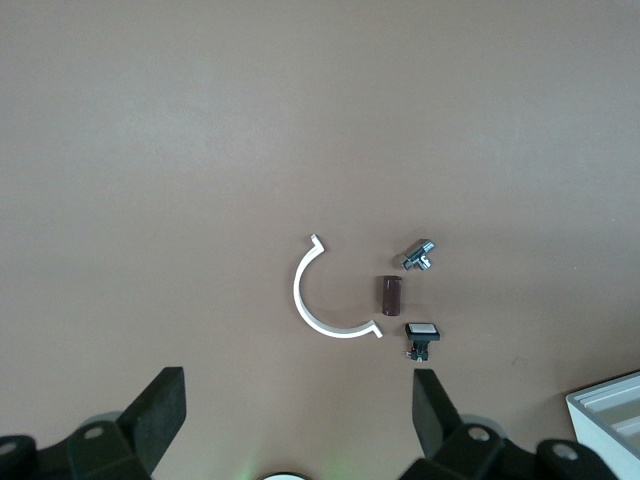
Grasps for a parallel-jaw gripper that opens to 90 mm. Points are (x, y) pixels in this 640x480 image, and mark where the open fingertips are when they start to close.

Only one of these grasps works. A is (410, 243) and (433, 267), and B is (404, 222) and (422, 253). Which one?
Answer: A

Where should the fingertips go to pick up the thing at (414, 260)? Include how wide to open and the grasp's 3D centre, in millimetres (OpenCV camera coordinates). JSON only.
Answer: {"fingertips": [[408, 244], [430, 270]], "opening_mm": 57, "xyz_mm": [156, 22, 627]}

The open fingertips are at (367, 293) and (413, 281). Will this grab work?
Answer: Yes

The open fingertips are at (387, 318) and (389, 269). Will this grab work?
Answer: Yes

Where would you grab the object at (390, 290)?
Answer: [[376, 293], [405, 294]]

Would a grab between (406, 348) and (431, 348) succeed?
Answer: Yes

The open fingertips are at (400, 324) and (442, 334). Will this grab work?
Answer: Yes

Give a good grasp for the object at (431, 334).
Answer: [[396, 339], [446, 334]]

